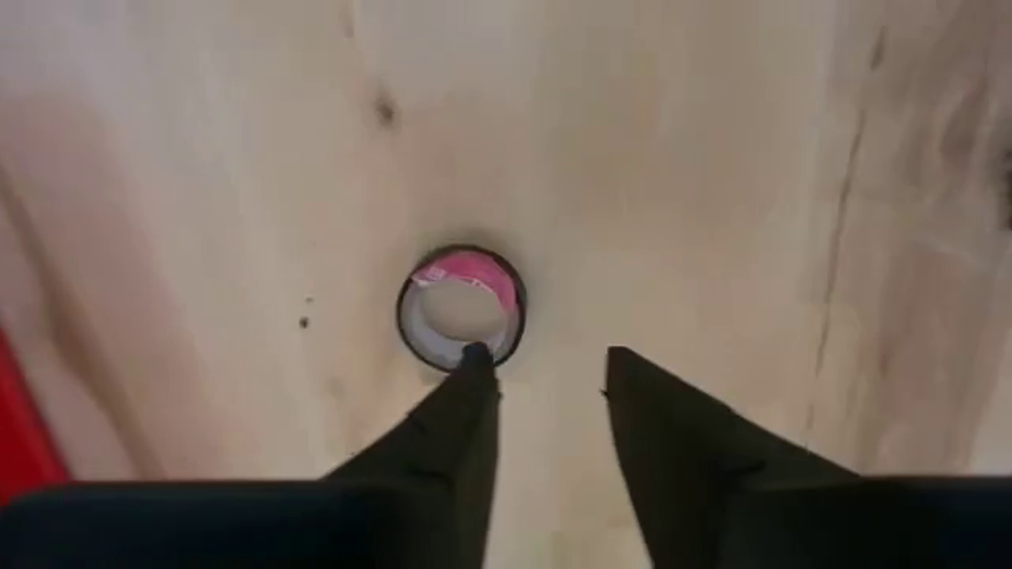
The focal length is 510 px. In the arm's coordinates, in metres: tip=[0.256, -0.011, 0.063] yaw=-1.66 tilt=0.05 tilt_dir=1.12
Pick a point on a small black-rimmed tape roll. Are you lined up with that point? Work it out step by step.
Small black-rimmed tape roll: pixel (465, 263)
Where the gripper would land: (549, 277)
Error right in the image: about -0.028 m
Error up in the image: about 0.008 m
Image right, in the arm's axes = (cos(yaw), sin(yaw)) = (cos(-1.66), sin(-1.66)) = (-0.089, -0.996)
Image up, in the arm's axes = (-sin(yaw), cos(yaw)) = (0.996, -0.089)
Move = error right * image right + error up * image up = -0.028 * (-0.089, -0.996) + 0.008 * (0.996, -0.089) = (0.010, 0.027) m
New position = tip + move = (0.256, -0.011) + (0.010, 0.027) = (0.266, 0.016) m
Distance to move = sqrt(0.010^2 + 0.027^2) = 0.029 m
Lined up (within 0.02 m)? 0.029 >= 0.02, so no
